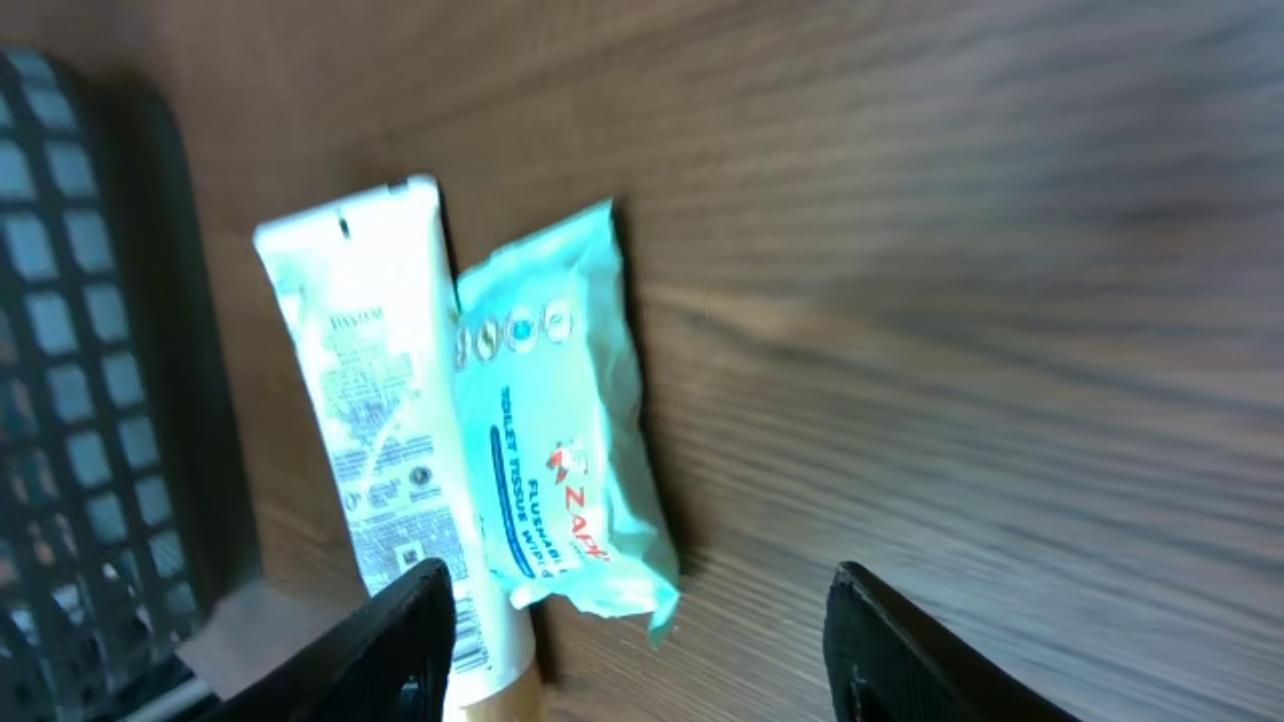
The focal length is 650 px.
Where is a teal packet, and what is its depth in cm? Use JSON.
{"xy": [576, 542], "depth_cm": 18.6}
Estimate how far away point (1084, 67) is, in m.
0.122
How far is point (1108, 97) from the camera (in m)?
0.122
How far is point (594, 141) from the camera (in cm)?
19.2
